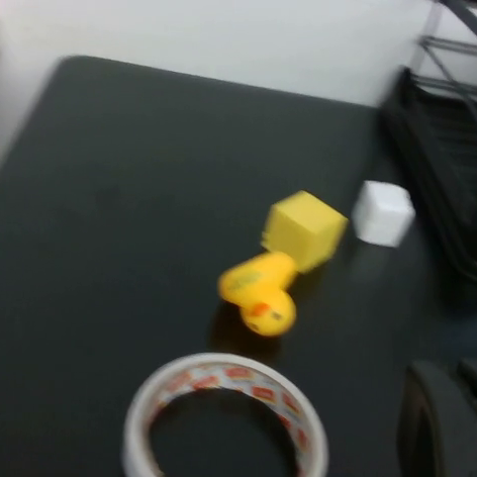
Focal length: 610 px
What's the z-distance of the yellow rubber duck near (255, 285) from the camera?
From the lens, the yellow rubber duck near (255, 285) is about 37.4 cm away.
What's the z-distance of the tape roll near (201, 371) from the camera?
From the lens, the tape roll near (201, 371) is about 33.4 cm away.
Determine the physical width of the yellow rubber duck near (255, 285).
Side to side, the width of the yellow rubber duck near (255, 285) is about 4.2 cm.
